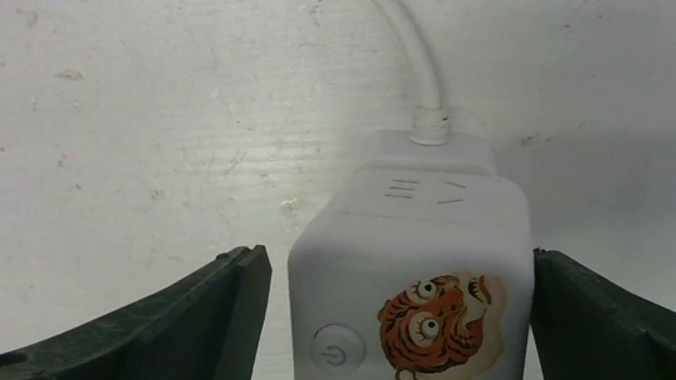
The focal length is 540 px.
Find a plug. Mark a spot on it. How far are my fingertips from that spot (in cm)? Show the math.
Where the fingertips would meet: pixel (393, 256), depth ≈ 14.9 cm
Plug: pixel (410, 264), depth ≈ 11.1 cm
Forward = object depth - fingertip depth = 11.1 - 14.9 = -3.8 cm
Right of the fingertips ≈ 0.4 cm
Down from the fingertips ≈ -0.3 cm
Straight-line distance = √(forward² + right² + down²) = √((-3.8)² + 0.4² + (-0.3)²) = 3.8 cm
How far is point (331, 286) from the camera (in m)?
0.114
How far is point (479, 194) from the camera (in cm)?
13.5
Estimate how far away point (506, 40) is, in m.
0.187
